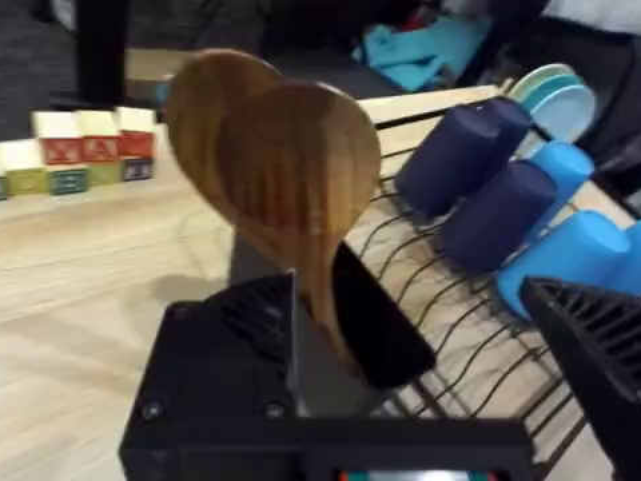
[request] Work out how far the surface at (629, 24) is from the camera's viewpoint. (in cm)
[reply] 167.9 centimetres
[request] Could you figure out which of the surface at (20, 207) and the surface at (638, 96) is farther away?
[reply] the surface at (638, 96)
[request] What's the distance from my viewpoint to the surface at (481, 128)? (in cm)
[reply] 50.4 centimetres
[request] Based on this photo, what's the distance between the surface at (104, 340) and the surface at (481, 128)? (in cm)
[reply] 40.3 centimetres
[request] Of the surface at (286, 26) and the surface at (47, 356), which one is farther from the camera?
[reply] the surface at (286, 26)
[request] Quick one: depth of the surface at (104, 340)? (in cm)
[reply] 35.3 centimetres
